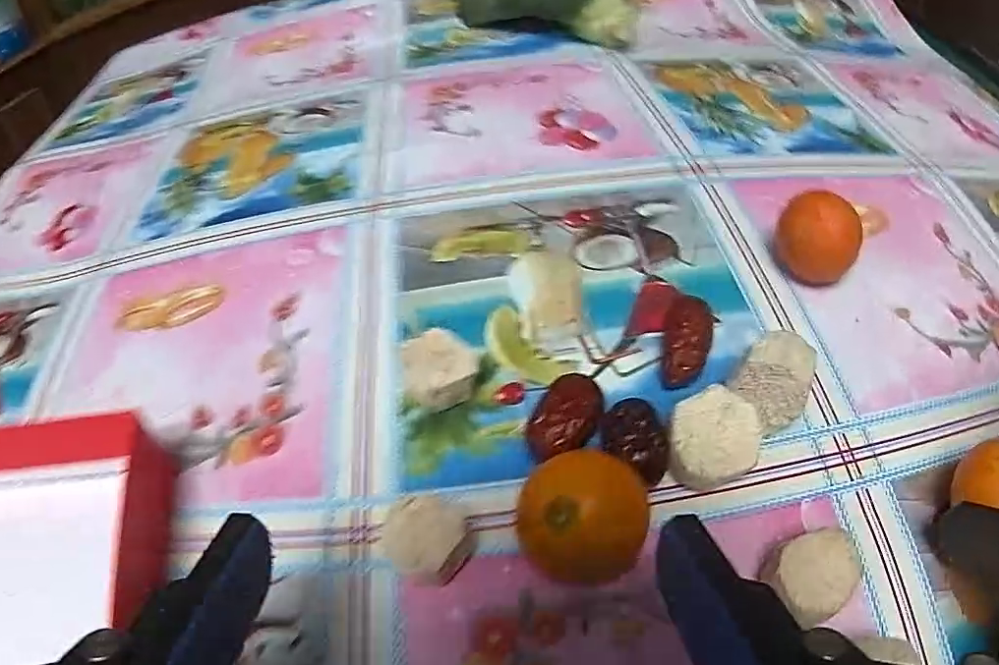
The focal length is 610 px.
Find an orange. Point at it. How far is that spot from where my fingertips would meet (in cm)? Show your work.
Where the fingertips would meet: pixel (463, 516), depth ≈ 13.1 cm
Orange: pixel (582, 516), depth ≈ 12.9 cm
Ahead = object depth - fingertip depth = 12.9 - 13.1 = -0.2 cm
Right of the fingertips ≈ 2.6 cm
Down from the fingertips ≈ 0.0 cm
Straight-line distance = √(ahead² + right² + down²) = √((-0.2)² + 2.6² + 0.0²) = 2.6 cm
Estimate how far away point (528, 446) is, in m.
0.17
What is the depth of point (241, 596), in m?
0.09
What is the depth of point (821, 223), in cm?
18.2
